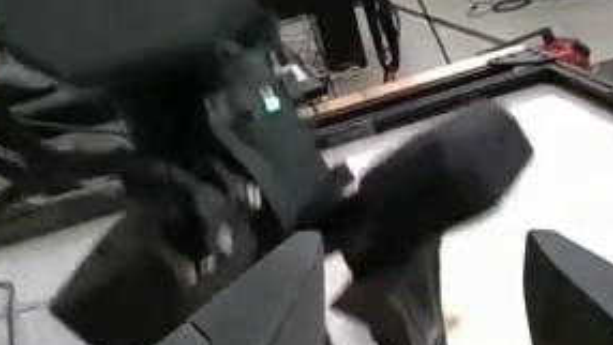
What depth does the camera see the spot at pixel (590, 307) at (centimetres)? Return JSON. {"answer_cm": 7.9}
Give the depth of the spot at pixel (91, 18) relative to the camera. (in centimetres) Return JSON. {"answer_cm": 16.7}
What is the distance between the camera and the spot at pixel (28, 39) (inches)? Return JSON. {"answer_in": 6.6}
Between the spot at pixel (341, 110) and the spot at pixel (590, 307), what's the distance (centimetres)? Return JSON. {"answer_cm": 71.4}
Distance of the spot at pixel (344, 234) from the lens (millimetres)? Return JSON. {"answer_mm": 234}
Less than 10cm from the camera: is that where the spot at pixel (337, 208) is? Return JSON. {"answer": false}
